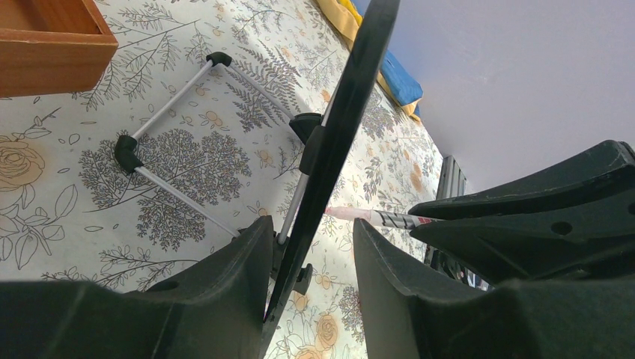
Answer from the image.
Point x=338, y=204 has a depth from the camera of 14.6 in.
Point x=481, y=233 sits 7.6 in from the camera.
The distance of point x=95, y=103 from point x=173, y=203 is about 3.2 in.
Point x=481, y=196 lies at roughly 7.9 in from the camera.
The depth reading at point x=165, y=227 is 8.3 in.
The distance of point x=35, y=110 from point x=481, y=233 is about 10.7 in.
